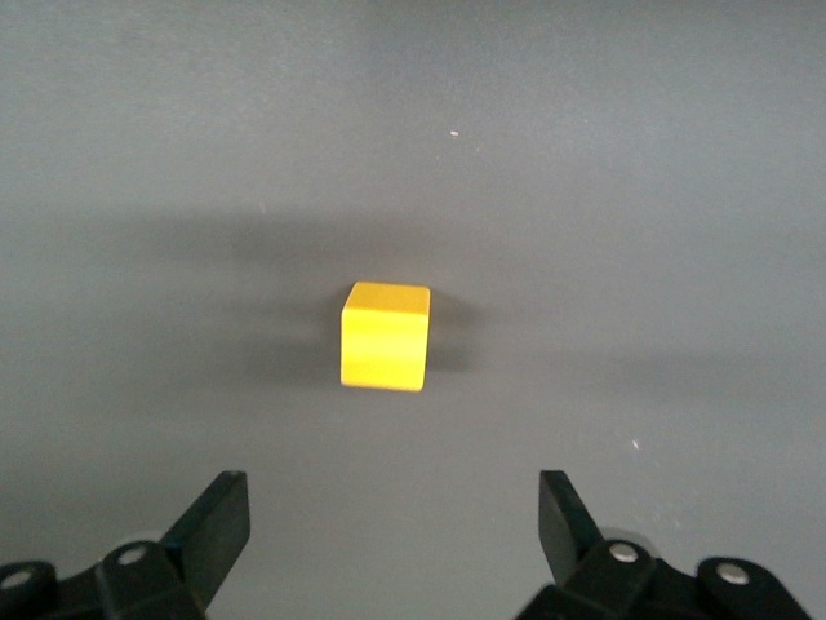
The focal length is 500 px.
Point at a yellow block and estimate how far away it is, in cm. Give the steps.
Position in the image: (385, 317)
Edge pixels: (340, 332), (427, 339)
Apparent span = sqrt((427 - 340)**2 + (339 - 332)**2) = 87 px
Actual span ~ 4.7 cm
Depth = focal length * actual span / apparent span = 500 * 4.7 / 87 = 27.0 cm
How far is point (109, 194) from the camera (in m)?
0.31
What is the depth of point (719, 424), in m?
0.36
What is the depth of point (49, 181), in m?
0.31
